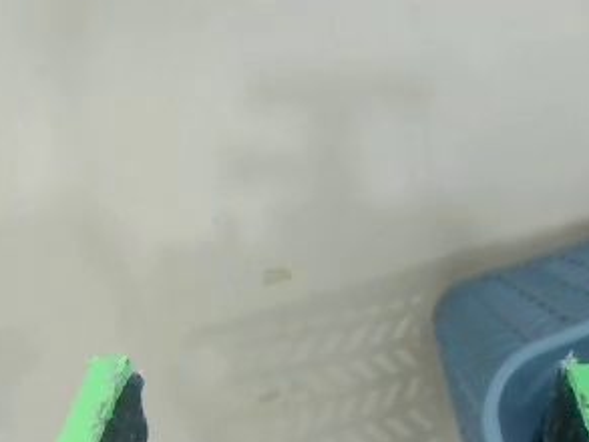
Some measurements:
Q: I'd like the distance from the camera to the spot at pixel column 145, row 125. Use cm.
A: ~33.1 centimetres.
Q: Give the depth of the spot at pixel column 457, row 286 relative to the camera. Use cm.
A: ~33.8 centimetres.
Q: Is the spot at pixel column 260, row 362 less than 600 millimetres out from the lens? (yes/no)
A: Yes.
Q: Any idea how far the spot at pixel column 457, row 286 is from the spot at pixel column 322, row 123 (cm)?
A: ~9.9 centimetres.
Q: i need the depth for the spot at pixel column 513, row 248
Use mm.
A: ~338 millimetres.
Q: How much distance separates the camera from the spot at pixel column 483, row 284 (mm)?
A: ~322 millimetres.
